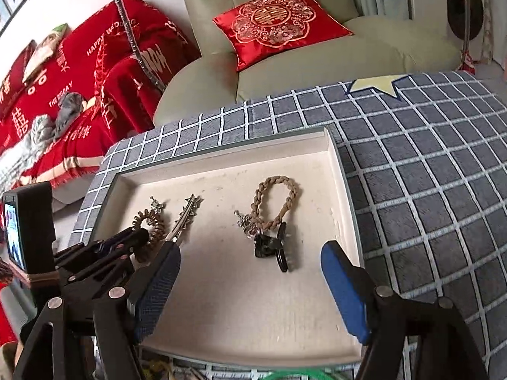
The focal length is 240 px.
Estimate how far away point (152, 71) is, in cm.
72.6
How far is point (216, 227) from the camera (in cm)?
23.0
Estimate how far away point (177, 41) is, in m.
1.123
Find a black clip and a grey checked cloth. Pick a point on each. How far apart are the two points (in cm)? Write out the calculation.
Black clip: pixel (267, 246), depth ≈ 18.9 cm
Grey checked cloth: pixel (443, 188), depth ≈ 17.4 cm
Difference across the image ≈ 18.4 cm
Depth difference = 18.9 − 17.4 = 1.5 cm
Straight-line distance = √(difference across the image² + depth difference²) = √(18.4² + 1.5²) = 18.5 cm
